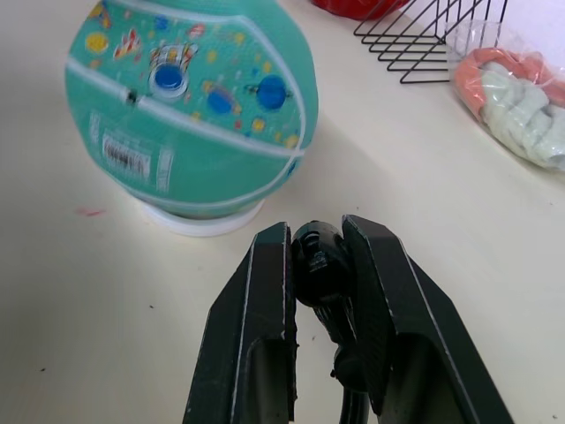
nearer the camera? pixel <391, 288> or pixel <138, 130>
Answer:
Pixel <391, 288>
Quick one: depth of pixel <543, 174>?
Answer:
41.7 cm
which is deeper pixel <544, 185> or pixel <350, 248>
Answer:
Pixel <544, 185>
